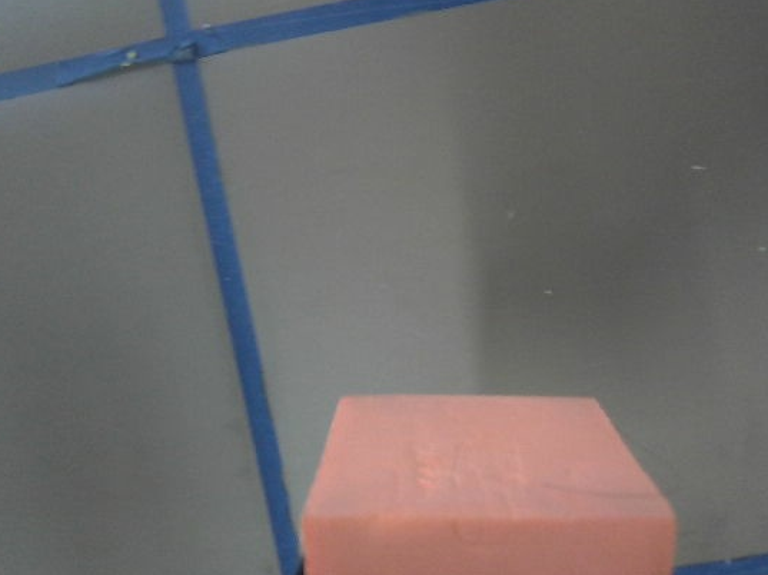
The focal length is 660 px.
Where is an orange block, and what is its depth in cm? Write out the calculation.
Pixel: (484, 522)
Edges: (302, 522), (674, 522)
Size in the image = 674 − 302 = 372 px
Real size ≈ 5.9 cm
Distance = focal length × real size / size in the image = 660 × 5.9 / 372 = 10.5 cm
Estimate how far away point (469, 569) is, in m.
0.104
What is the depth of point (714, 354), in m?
0.255
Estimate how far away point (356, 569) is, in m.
0.104
